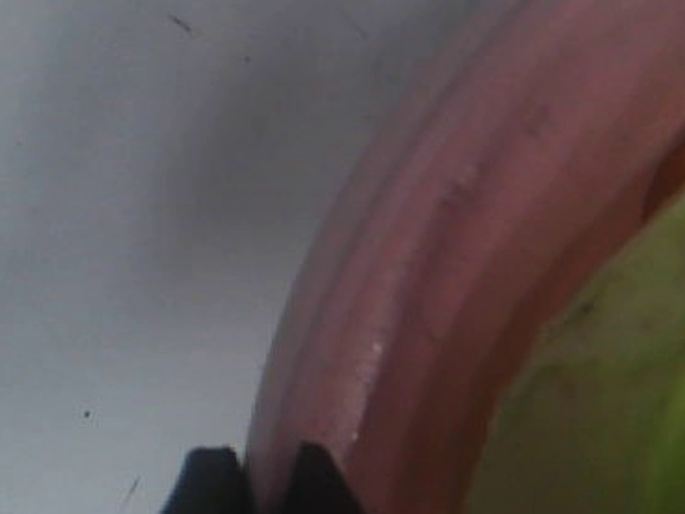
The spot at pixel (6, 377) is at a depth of 21.6 cm.
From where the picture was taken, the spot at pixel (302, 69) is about 22.6 cm away.
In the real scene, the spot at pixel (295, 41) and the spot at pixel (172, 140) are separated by 3.8 cm, point to point.
